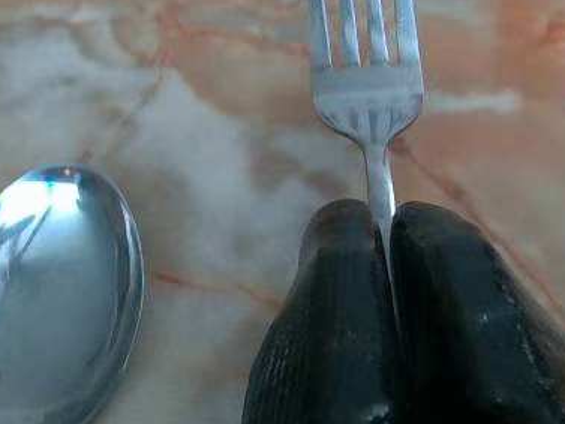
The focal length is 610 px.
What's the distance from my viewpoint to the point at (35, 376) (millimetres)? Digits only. 120
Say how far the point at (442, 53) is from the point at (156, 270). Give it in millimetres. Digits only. 95
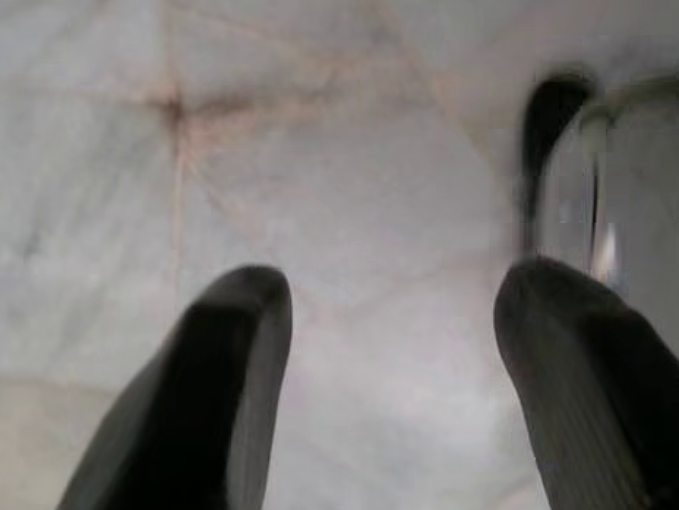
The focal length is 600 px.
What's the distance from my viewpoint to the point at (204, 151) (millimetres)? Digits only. 629
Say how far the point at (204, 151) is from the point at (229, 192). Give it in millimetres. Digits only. 50
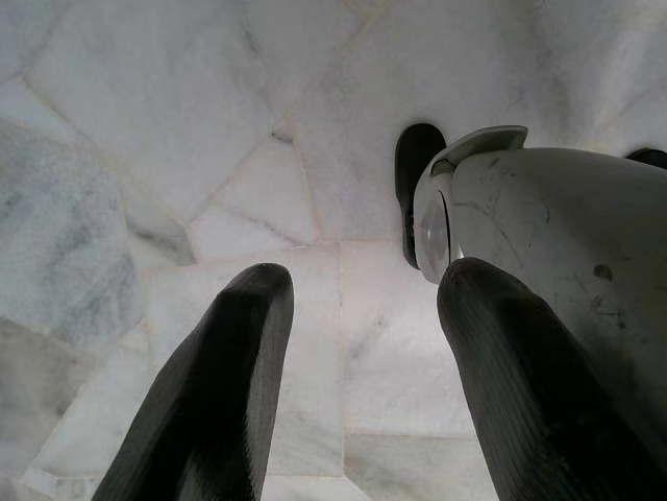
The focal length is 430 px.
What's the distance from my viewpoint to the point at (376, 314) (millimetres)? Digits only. 663
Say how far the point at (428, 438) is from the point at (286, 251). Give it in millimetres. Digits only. 394
